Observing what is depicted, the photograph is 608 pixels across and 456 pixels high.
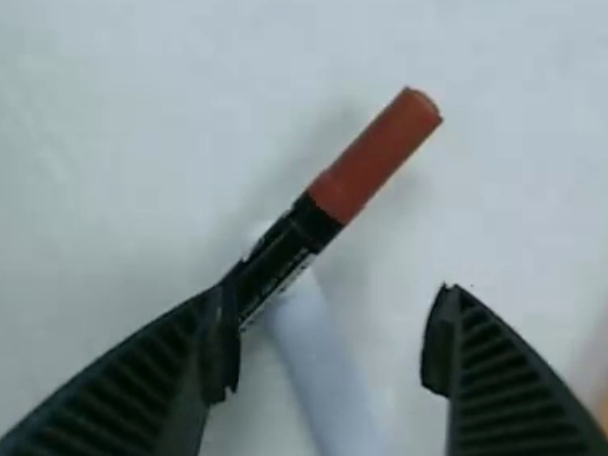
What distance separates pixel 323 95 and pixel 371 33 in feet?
0.050

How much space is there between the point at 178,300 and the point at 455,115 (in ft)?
0.222

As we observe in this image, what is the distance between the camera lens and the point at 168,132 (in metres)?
0.149

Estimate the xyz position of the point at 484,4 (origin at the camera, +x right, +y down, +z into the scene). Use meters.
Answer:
(0.035, -0.043, 0.140)

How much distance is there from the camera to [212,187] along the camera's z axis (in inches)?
5.84

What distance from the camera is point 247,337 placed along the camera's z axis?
0.496ft

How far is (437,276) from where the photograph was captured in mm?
145

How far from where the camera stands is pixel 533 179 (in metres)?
0.142

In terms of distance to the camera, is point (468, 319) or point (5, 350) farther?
point (5, 350)

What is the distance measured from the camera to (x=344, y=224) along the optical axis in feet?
0.444

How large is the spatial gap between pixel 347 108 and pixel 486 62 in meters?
0.028

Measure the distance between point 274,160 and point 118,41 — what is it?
0.041 metres

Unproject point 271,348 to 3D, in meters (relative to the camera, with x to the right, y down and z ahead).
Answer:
(-0.007, 0.025, 0.150)

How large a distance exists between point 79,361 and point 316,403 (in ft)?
0.170

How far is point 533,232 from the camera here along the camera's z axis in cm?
14.2

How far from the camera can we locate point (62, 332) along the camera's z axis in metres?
0.155

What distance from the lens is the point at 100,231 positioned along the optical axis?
15.2 cm

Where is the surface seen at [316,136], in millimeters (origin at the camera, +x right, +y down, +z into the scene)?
(3, -18, 145)
